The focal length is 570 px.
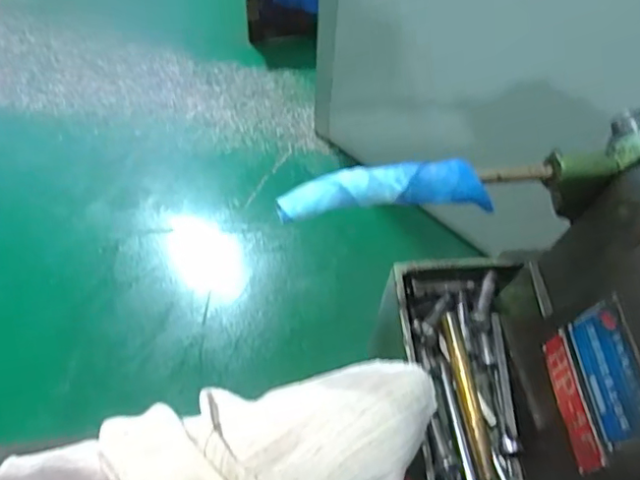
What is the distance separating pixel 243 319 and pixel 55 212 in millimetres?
611

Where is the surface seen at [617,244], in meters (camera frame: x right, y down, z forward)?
(0.220, 0.003, 0.414)

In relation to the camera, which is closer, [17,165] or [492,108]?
[492,108]

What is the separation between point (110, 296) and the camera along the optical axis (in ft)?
4.639

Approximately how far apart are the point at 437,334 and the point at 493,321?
64 millimetres

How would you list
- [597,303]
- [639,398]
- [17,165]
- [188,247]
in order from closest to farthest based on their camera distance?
1. [639,398]
2. [597,303]
3. [188,247]
4. [17,165]

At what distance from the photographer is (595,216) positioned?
1.491ft

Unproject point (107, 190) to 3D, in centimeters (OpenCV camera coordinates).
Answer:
(-55.9, -13.1, 154.1)

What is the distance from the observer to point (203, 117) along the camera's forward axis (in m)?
1.722

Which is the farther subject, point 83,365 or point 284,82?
point 284,82

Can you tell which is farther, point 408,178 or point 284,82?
point 284,82

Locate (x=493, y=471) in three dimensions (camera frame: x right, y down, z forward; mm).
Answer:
(168, 224, 548)

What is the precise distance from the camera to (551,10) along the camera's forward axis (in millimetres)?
1171

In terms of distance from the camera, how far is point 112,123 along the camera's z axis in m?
1.742

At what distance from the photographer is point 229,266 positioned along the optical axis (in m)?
1.464

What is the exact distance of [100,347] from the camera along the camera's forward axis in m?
1.373

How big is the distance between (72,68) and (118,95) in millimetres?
205

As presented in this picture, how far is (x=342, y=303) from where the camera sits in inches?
55.56

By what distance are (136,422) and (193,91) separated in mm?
1534

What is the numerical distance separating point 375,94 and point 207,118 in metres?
0.534

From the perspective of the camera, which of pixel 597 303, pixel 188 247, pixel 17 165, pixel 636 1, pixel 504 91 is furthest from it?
pixel 17 165

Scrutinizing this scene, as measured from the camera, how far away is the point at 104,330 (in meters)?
1.381

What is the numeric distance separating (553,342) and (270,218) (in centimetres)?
107.4
